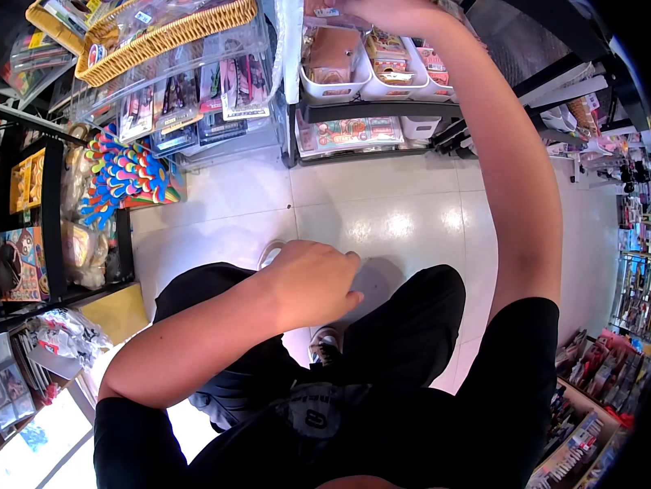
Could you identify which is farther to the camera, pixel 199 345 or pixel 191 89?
pixel 191 89

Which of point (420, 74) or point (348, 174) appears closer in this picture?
point (420, 74)

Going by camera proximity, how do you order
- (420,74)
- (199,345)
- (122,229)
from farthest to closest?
1. (122,229)
2. (420,74)
3. (199,345)

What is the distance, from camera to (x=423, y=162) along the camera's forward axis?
2.594 ft

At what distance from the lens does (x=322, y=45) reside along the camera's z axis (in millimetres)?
238

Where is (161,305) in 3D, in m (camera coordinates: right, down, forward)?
(-0.204, 0.078, 0.259)

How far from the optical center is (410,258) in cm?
82.0

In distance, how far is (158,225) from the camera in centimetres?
69.5

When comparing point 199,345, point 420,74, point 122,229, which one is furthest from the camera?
point 122,229

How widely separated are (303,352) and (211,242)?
18.20 inches

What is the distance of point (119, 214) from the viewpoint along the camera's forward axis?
590 mm

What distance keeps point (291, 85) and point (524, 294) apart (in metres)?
0.342

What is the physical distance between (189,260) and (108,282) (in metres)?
0.314

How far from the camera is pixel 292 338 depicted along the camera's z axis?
0.787 meters

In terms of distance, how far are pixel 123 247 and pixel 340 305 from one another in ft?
2.515

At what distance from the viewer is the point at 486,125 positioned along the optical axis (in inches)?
7.13

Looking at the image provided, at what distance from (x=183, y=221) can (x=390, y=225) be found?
2.212 feet

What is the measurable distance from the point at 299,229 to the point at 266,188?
162 millimetres

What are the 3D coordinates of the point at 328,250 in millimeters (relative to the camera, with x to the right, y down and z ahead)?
(3, 6, 270)

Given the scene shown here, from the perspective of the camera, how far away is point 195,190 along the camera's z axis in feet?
2.320

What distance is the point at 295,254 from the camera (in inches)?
9.57

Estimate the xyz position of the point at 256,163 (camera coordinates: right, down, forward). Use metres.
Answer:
(-0.211, -0.253, 0.730)

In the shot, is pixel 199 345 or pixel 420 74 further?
pixel 420 74
